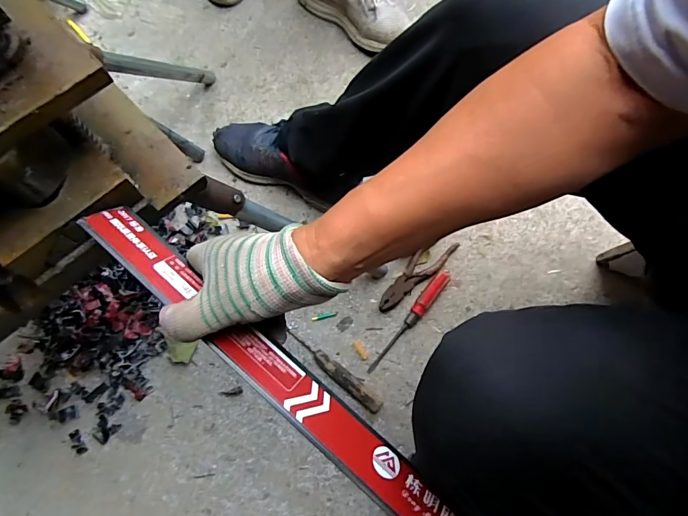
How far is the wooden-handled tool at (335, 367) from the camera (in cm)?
64.5
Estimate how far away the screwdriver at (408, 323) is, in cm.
67.6
